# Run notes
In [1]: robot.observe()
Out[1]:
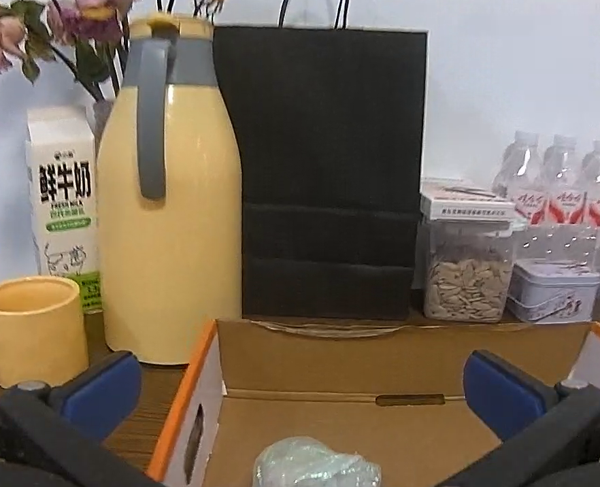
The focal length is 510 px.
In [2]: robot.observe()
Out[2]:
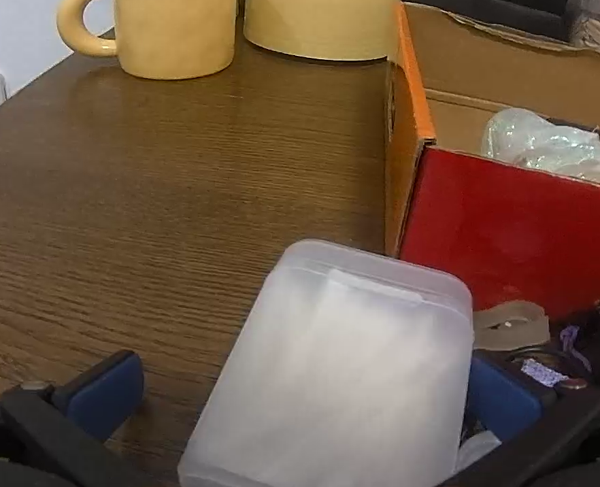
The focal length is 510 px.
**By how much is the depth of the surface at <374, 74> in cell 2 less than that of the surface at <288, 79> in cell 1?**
5.6 in

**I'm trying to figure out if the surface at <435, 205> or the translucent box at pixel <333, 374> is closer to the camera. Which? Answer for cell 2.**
The translucent box at pixel <333, 374>

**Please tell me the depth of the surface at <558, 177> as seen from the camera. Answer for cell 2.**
5.7 in

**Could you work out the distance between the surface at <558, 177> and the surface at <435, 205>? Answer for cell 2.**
1.6 in

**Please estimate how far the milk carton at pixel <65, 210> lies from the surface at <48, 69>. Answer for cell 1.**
10.6 in

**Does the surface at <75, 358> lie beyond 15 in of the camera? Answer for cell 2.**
No

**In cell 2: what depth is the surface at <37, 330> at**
6.7 in

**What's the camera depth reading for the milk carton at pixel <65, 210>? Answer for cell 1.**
19.8 in

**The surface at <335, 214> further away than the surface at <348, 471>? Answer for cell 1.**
Yes

